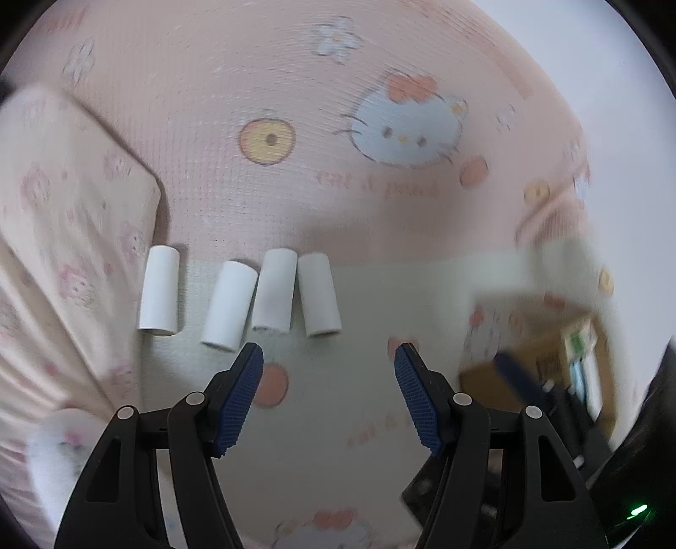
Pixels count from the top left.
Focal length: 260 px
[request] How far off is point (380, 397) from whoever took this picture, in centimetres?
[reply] Around 33.6 centimeters
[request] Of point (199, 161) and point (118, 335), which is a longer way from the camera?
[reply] Point (199, 161)
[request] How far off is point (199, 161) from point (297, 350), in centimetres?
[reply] Around 28.0 centimeters
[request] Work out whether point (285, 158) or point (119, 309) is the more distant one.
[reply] Point (285, 158)
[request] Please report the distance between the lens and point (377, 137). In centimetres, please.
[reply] Around 31.0 centimeters
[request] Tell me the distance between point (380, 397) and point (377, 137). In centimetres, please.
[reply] Around 35.9 centimeters
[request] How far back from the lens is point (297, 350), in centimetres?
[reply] Around 33.5 centimeters
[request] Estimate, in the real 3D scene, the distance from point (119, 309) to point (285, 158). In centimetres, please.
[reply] Around 27.6 centimeters
